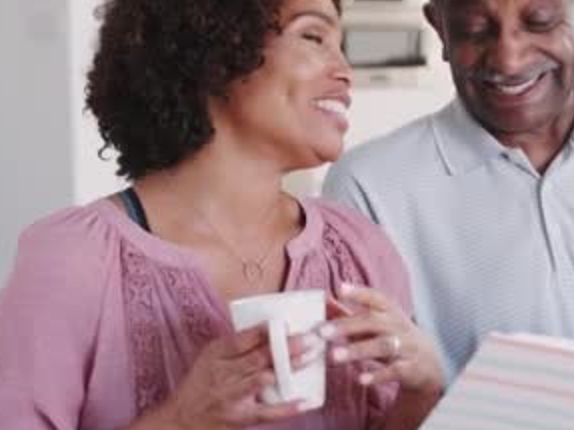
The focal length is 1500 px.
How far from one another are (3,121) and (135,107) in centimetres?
511

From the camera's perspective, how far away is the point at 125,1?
5.15 ft

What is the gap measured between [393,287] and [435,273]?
0.25m

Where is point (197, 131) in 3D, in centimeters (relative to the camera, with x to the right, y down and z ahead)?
(-9, -9, 155)

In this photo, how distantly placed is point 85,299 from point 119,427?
14 cm

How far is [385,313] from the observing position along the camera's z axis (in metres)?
1.36

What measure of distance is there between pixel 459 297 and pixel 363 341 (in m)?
0.60

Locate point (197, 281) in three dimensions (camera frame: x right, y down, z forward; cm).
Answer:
(-9, 7, 153)

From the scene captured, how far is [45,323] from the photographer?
1.45m

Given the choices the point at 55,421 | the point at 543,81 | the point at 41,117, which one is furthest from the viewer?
the point at 41,117

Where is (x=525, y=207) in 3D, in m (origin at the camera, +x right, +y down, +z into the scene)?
(0.31, -0.01, 1.92)

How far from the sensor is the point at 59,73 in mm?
6033

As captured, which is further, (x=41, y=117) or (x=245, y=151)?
(x=41, y=117)

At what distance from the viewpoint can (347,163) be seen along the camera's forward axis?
196 cm

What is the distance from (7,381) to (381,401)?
0.42 m

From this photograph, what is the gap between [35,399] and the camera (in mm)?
1431

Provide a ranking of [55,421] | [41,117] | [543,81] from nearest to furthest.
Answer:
1. [55,421]
2. [543,81]
3. [41,117]

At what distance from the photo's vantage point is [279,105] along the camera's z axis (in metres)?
1.55

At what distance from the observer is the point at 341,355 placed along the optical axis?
1.28 m

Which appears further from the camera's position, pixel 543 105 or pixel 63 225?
pixel 543 105

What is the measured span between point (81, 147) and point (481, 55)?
167 inches

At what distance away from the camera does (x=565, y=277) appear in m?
1.89
